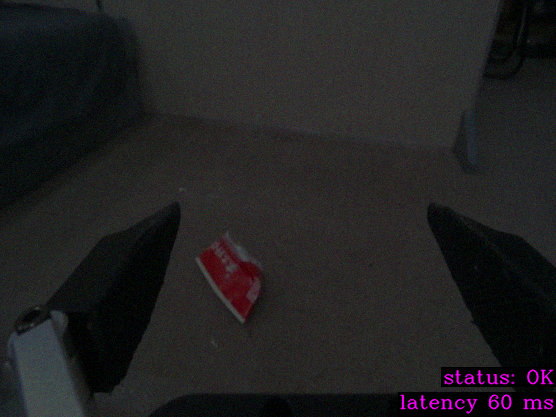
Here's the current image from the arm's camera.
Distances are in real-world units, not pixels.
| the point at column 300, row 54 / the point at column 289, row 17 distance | 4 inches |
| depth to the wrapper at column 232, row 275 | 22 inches |
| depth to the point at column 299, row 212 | 30 inches |
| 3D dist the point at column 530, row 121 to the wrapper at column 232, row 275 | 59 inches |
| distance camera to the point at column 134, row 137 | 43 inches |
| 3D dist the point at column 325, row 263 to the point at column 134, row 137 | 34 inches |
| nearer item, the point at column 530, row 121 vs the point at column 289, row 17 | the point at column 289, row 17 |
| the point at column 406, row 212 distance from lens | 30 inches |
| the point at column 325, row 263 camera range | 25 inches |
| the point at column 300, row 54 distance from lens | 40 inches |
